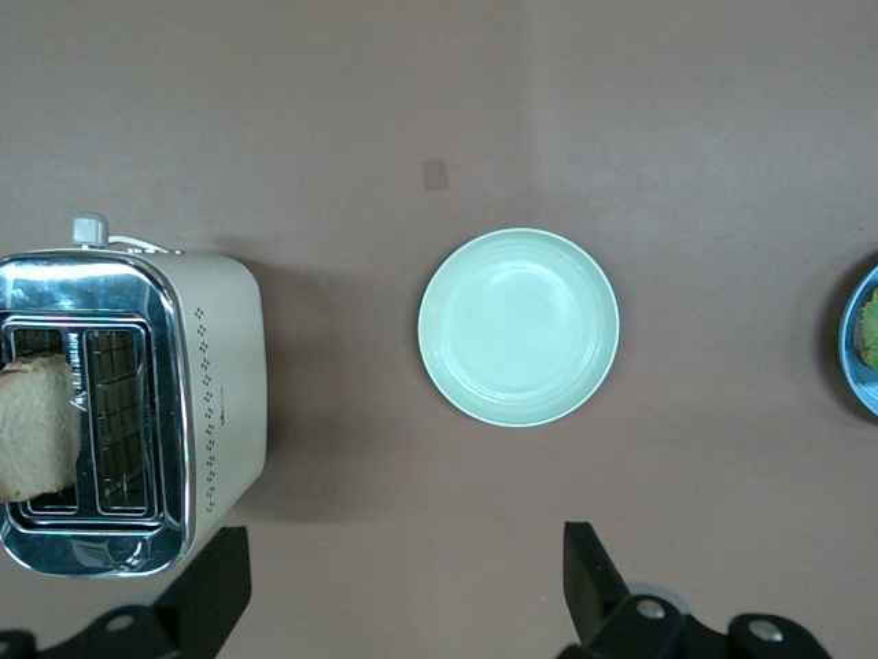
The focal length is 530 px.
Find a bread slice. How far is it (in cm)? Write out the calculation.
Pixel: (37, 415)
Opposite edges: (40, 357), (40, 493)
Size in pixels = 493 - 357 = 136 px
Physical size ≈ 9.8 cm
Distance from the camera = focal length * physical size / size in pixels = 530 * 9.8 / 136 = 38.2 cm
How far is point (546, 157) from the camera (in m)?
0.528
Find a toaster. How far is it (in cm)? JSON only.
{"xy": [157, 330], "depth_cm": 37.4}
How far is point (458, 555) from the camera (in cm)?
58.6
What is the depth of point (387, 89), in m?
0.522
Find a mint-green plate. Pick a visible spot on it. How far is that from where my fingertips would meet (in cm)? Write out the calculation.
Where the fingertips would meet: pixel (409, 536), depth ≈ 16.4 cm
Mint-green plate: pixel (519, 312), depth ≈ 54.1 cm
Ahead = object depth - fingertip depth = 54.1 - 16.4 = 37.7 cm
Right of the fingertips ≈ 8.7 cm
Down from the fingertips ≈ -8.6 cm
Straight-line distance = sqrt(ahead^2 + right^2 + down^2) = sqrt(37.7^2 + 8.7^2 + (-8.6)^2) = 39.6 cm
